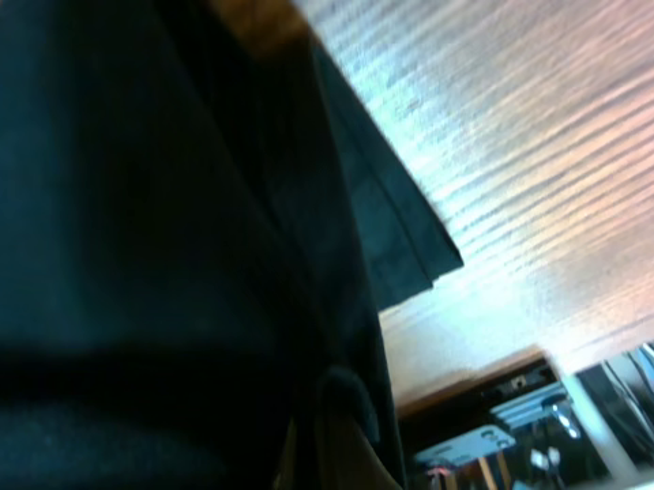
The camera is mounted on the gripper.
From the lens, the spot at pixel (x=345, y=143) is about 15cm away.
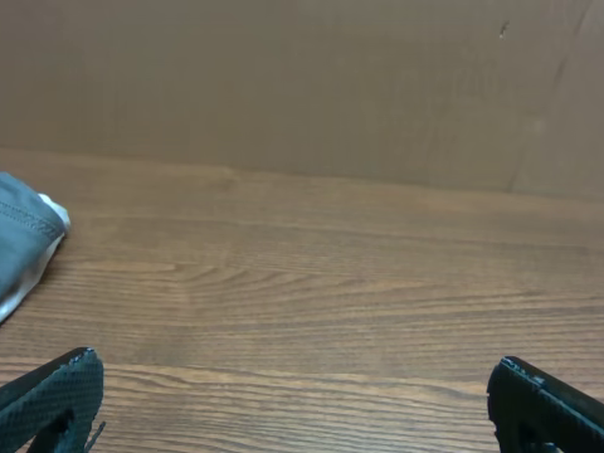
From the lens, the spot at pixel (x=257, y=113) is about 57cm away.
